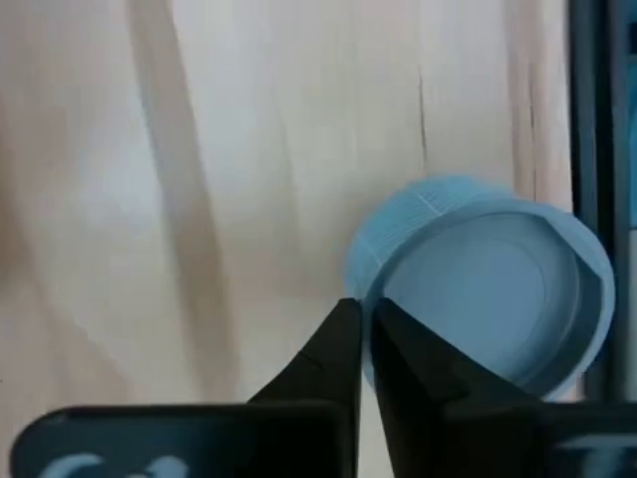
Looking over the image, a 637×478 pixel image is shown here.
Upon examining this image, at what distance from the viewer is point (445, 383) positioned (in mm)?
63

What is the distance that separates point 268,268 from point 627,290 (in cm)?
13.1

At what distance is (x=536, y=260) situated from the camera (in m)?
0.121

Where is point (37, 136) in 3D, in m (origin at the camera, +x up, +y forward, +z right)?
(0.032, 0.135, -0.088)

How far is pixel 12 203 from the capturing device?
0.137 metres

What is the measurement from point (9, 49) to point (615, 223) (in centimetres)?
20.8

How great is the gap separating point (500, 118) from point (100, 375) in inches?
6.41

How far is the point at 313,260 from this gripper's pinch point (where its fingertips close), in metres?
0.042

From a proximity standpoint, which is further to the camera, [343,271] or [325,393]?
[343,271]

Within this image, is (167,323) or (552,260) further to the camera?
(167,323)

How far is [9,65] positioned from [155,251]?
71 millimetres

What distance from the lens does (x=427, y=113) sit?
0.143 m

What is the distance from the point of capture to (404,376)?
0.242 feet

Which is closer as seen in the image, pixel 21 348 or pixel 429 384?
pixel 429 384

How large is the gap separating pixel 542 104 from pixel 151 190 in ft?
0.441

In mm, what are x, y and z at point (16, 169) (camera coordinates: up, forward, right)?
(22, 136, -95)

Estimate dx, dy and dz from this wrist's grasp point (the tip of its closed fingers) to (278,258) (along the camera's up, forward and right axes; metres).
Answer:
(0.014, 0.037, -0.025)

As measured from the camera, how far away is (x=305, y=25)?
0.448 feet

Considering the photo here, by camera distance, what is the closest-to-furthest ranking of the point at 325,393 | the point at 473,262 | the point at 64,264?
1. the point at 325,393
2. the point at 473,262
3. the point at 64,264

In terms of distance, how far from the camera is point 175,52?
135 mm

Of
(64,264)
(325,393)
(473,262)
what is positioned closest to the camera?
(325,393)

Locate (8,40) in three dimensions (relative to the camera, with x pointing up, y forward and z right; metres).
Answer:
(0.060, 0.131, -0.094)

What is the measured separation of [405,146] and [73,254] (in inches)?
4.53

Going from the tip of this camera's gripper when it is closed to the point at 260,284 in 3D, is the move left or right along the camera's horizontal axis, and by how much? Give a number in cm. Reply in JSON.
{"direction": "left", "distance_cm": 3.1}

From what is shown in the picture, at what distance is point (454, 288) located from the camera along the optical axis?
121 millimetres

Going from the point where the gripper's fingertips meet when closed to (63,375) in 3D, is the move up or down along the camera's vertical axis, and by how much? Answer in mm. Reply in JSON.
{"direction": "down", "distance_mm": 26}

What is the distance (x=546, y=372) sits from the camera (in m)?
0.125
